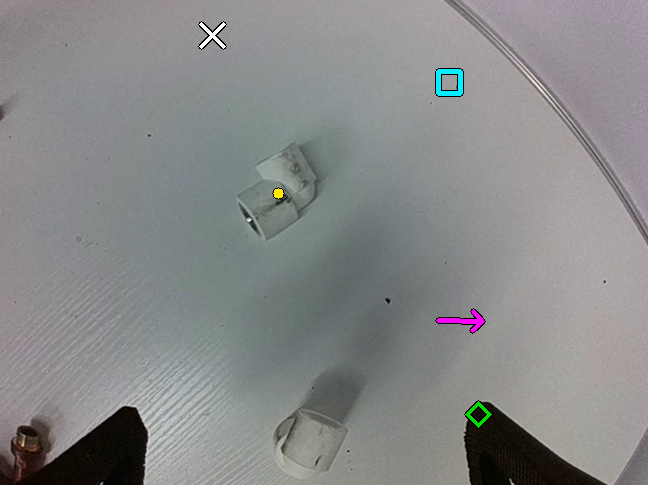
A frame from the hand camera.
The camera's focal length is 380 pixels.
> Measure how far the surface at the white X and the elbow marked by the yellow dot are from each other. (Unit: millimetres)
187
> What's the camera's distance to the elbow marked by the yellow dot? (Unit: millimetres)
248
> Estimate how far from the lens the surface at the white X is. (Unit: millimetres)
307
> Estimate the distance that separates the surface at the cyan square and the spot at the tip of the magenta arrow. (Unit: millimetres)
229
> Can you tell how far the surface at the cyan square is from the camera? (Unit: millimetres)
339
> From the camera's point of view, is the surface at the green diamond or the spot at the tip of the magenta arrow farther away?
spot at the tip of the magenta arrow
